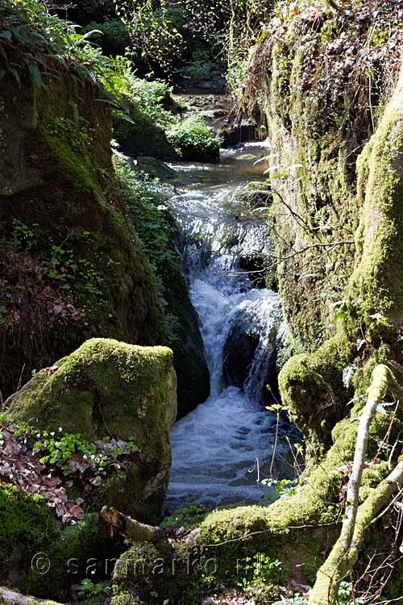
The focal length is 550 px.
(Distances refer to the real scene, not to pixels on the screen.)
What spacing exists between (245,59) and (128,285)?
508 centimetres

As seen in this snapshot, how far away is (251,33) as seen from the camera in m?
9.82

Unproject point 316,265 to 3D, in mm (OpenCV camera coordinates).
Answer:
(1390, -444, 6707)

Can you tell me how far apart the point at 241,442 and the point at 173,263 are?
3271mm

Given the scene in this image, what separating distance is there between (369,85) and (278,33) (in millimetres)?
2599

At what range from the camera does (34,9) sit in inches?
282

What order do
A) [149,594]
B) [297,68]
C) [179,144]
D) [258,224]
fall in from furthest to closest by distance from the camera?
[179,144]
[258,224]
[297,68]
[149,594]

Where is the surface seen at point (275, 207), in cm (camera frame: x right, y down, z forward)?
(111, -143, 836)

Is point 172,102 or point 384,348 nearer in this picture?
point 384,348

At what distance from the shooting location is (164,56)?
2356cm

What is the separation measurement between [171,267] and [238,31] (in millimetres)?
5150

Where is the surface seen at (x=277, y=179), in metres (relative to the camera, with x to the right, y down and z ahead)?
(1.20, -1.93, 8.71)

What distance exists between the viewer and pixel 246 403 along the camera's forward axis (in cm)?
918

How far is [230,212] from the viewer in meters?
11.9

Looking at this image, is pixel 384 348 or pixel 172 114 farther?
pixel 172 114

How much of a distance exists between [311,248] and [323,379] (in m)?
2.64

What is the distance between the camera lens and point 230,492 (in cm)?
667

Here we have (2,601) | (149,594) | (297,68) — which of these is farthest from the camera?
(297,68)

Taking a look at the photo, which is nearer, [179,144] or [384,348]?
[384,348]

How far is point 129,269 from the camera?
759cm

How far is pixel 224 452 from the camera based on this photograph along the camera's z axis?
7.77 meters

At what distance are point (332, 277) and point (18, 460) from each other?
3837mm

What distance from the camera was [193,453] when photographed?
7695mm
